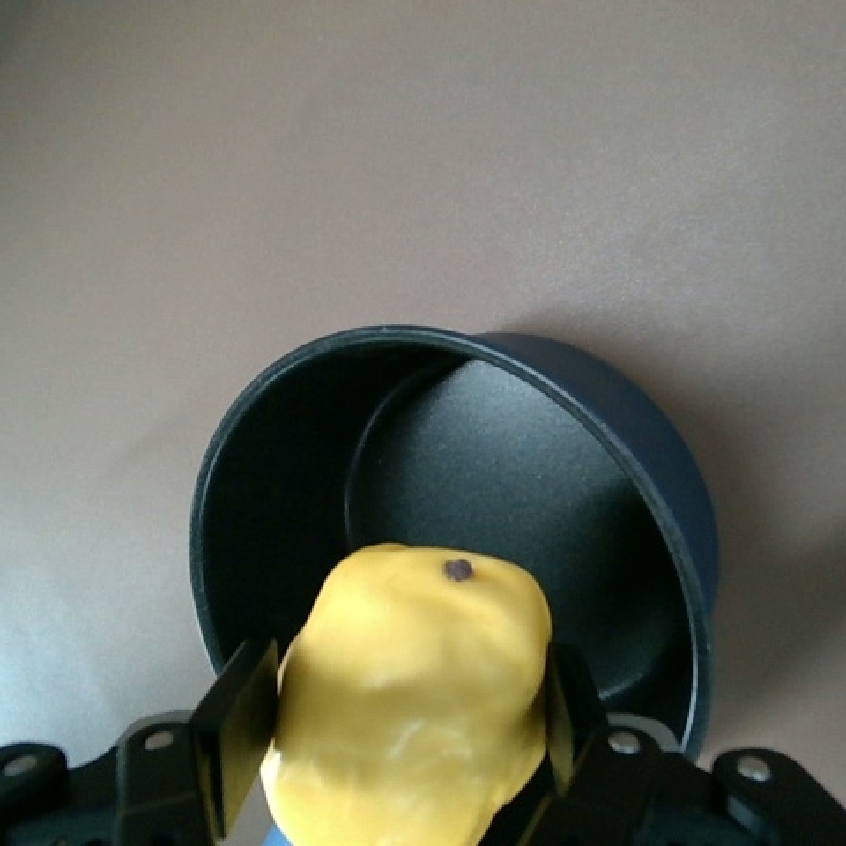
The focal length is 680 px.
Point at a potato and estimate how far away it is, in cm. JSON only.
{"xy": [404, 705], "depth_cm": 13.6}
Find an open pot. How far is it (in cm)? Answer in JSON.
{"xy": [473, 494], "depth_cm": 26.3}
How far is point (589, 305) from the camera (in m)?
0.242
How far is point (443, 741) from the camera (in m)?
0.135
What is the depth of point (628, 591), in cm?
23.9
